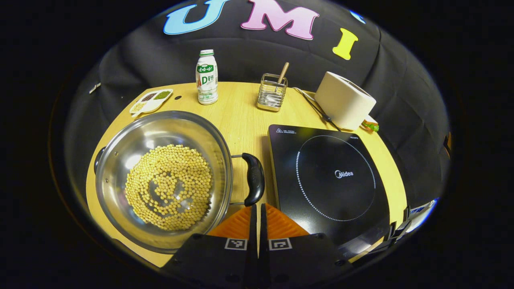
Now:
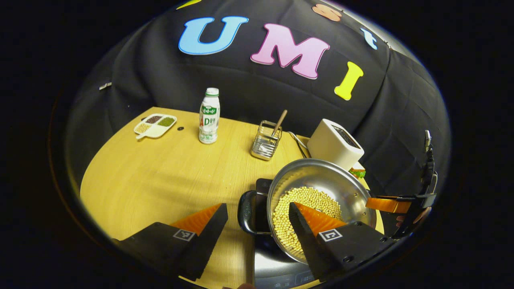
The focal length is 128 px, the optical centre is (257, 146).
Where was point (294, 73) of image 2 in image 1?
[289, 35]
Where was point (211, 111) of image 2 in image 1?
[208, 69]
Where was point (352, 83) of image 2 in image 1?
[349, 46]
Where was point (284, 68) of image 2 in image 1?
[278, 31]
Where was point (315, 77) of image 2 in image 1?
[310, 38]
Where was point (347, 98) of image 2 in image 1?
[347, 58]
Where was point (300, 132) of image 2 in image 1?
[304, 88]
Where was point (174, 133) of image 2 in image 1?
[172, 102]
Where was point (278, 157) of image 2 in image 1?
[288, 109]
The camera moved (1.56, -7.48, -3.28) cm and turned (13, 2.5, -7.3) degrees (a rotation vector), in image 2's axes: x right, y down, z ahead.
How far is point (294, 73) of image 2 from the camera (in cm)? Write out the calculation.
Same point in image 1: (289, 35)
Lens distortion: too large to triangulate
Depth by eye ~ 53.5 cm
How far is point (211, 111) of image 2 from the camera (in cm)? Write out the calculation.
Same point in image 1: (208, 69)
Lens distortion: too large to triangulate
Depth by eye ~ 35.2 cm
